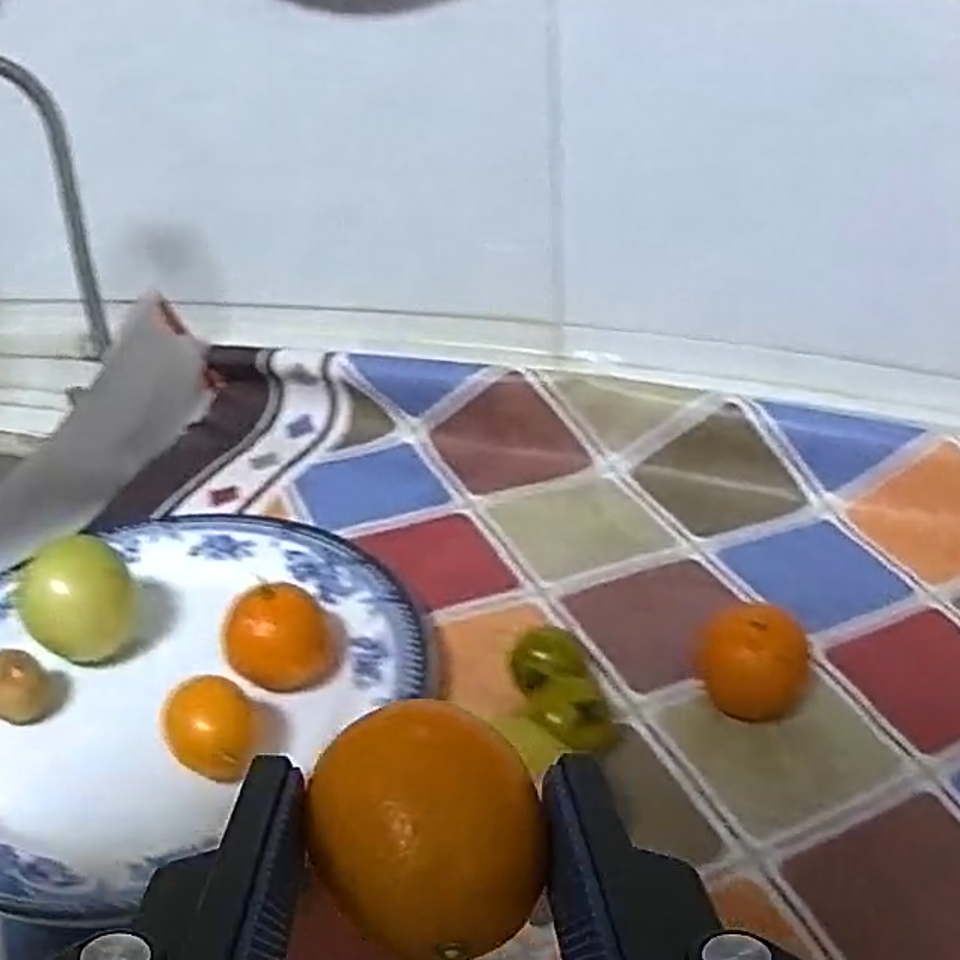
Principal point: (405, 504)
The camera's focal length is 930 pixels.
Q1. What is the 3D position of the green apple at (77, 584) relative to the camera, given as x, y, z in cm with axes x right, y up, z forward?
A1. (-13.2, -2.1, 33.9)

